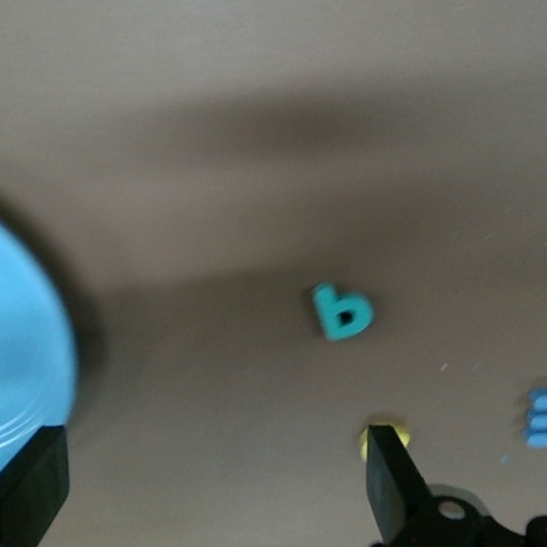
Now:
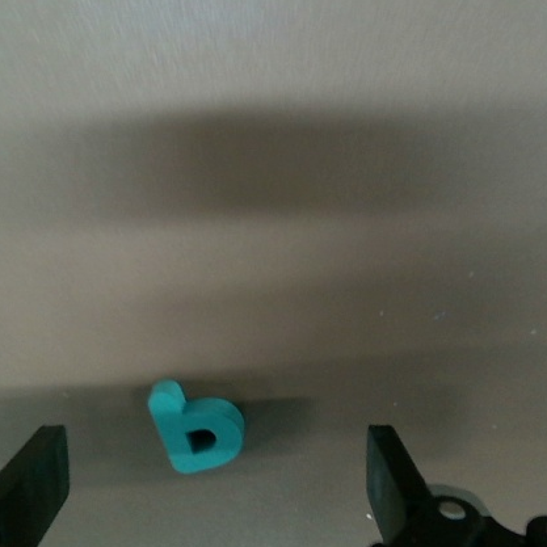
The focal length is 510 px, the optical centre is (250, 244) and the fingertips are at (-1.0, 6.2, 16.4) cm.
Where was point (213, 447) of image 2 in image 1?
[353, 322]
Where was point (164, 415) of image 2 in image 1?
[322, 305]
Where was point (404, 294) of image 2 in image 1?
[468, 220]
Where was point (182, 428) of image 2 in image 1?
[334, 312]
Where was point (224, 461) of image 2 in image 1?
[360, 330]
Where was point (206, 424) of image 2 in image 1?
[349, 308]
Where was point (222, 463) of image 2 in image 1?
[358, 331]
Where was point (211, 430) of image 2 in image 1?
[352, 312]
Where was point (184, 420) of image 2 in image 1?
[335, 307]
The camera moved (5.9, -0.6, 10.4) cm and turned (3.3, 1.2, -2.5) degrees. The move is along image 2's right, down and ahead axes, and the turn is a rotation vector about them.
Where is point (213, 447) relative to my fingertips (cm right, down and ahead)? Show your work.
Same point in image 1: (353, 322)
Lens distortion: small
With the camera's turn undone = (353, 322) rotated by (-3.3, -1.2, 2.5) degrees = (339, 356)
Parallax in x = 339 − 213 = 126 px
Pixels from centre = 339 − 250 = 89 px
Depth = (focal length × move right − pixels from centre × move ahead) / parallax = (510 × 5.9 − 89 × 10.4) / 126 = (3009 − 925.6) / 126 = 2083.4 / 126 = 16.5 cm
Right of the camera = (x − centre x) × depth / focal length = (213 − 250) × 16.5 / 510 = -1.2 cm
Down from the camera = (y − centre y) × depth / focal length = (447 − 244) × 16.5 / 510 = 6.6 cm
From the fingertips = (right, down, depth) − fingertips = (-1.2, 6.6, 16.5) − (-1.0, 6.2, 16.4) = (-0.2, 0.4, 0.1) cm
Between the fingers? yes
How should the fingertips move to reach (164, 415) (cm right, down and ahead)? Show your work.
Same point in image 1: (322, 305)
Lens distortion: small
With the camera's turn undone = (322, 305) rotated by (-3.3, -1.2, 2.5) degrees = (308, 338)
Parallax in x = 308 − 164 = 144 px
Pixels from centre = 308 − 250 = 58 px
Depth = (focal length × move right − pixels from centre × move ahead) / parallax = (510 × 5.9 − 58 × 10.4) / 144 = (3009 − 603.2) / 144 = 2405.8 / 144 = 16.7 cm
Right of the camera = (x − centre x) × depth / focal length = (164 − 250) × 16.7 / 510 = -2.8 cm
Down from the camera = (y − centre y) × depth / focal length = (415 − 244) × 16.7 / 510 = 5.6 cm
From the fingertips = (right, down, depth) − fingertips = (-2.8, 5.6, 16.7) − (-1.0, 6.2, 16.4) = (-1.8, -0.6, 0.3) cm
Between the fingers? yes
